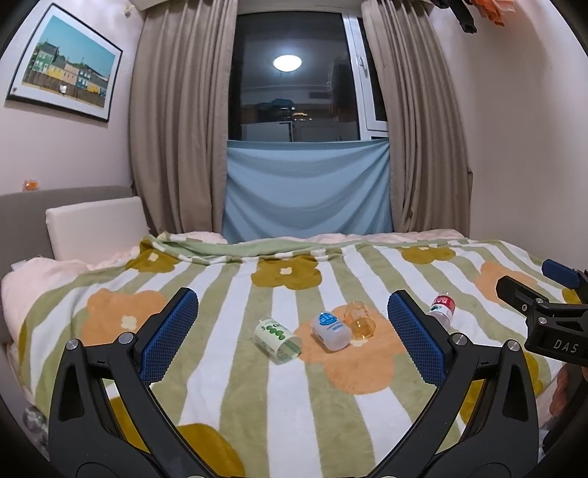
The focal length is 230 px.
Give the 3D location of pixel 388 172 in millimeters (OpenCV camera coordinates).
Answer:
(613, -363, 1336)

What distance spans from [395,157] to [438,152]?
0.348m

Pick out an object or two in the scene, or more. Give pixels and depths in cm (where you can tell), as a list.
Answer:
- blue cloth (307, 187): 132.6 cm
- red-labelled bottle (442, 308): 40.2 cm
- flowered blanket (257, 397): 28.7 cm
- amber see-through cup (359, 321)
- blue label (327, 318): 43.5 cm
- white pillow (97, 224): 71.3 cm

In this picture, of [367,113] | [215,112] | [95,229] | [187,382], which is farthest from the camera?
[367,113]

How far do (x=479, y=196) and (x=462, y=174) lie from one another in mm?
187

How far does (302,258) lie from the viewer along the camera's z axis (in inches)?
35.08

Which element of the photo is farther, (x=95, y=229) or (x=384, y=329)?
(x=95, y=229)

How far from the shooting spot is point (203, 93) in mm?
1051

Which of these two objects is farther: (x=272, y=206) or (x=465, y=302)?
(x=272, y=206)

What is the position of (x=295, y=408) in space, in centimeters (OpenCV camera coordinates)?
(0.5, 27.0, 26.6)

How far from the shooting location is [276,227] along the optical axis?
4.422ft

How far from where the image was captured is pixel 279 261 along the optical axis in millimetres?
887

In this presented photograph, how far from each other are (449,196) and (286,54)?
1482 millimetres

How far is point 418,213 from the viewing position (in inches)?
50.35

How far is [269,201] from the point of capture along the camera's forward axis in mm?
1312

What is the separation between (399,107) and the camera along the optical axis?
110.7 centimetres

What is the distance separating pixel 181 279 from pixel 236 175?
74.0 centimetres

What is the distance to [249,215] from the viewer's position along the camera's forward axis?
4.313ft
